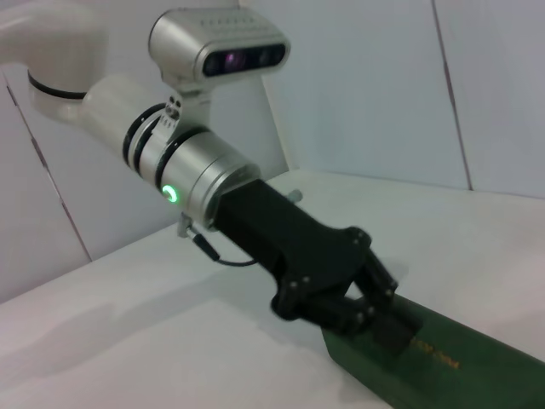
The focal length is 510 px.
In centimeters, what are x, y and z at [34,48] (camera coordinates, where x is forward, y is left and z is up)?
(37.5, 17.5, 11.4)

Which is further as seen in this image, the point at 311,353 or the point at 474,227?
the point at 474,227

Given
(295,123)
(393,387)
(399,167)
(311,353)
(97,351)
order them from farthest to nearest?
(295,123) > (399,167) > (97,351) > (311,353) > (393,387)

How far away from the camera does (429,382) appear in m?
0.308

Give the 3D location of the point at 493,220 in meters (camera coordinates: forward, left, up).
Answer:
(0.565, -0.234, -0.016)

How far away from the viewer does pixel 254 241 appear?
32.7 centimetres

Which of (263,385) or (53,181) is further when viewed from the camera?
(53,181)

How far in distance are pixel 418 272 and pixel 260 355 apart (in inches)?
6.93

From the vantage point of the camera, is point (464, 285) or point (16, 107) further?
point (16, 107)

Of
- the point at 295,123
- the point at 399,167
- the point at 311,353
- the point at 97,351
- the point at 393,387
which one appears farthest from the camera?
the point at 295,123

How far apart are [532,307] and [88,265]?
24.19 inches

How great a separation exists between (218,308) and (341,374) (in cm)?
19.0

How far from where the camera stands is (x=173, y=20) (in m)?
0.314

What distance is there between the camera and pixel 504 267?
47.4cm

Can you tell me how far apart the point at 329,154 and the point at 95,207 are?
390 millimetres

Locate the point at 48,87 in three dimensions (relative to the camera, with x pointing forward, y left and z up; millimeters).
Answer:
(397, 175, 90)

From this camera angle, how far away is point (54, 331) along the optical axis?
1.976 feet

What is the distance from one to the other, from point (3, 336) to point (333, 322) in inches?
19.48

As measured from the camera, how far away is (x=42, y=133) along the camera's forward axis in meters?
0.779

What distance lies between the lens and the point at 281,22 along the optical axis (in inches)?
32.45

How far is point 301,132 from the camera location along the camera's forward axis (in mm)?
912

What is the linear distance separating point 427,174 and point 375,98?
12.8cm

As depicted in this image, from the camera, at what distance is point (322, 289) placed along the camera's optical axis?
11.81 inches
